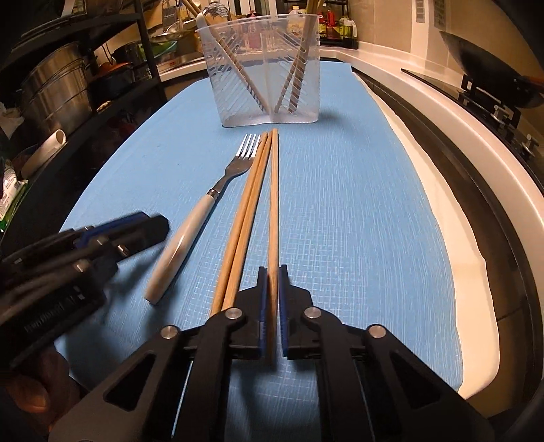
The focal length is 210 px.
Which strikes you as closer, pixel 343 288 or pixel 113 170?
pixel 343 288

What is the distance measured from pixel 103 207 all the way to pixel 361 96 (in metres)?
0.466

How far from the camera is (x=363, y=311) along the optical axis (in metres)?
0.107

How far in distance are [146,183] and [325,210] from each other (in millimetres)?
201

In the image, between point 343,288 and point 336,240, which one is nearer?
point 343,288

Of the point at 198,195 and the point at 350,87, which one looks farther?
the point at 350,87

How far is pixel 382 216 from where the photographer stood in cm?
14.9

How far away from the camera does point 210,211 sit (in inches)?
6.69

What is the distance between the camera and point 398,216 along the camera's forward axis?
5.83 inches

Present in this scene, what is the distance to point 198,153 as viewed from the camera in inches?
9.25

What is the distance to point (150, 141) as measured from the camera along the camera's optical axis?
11.37 inches

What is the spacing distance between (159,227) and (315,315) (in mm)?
100

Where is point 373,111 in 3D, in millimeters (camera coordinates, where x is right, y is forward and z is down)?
(169, 281, -186)

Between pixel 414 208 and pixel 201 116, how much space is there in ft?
1.139

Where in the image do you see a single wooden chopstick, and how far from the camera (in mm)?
(274, 204), 165 mm

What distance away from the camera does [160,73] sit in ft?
2.783

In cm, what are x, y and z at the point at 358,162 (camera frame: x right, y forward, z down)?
(8.7, 19.3, -6.1)

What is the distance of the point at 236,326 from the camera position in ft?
0.239
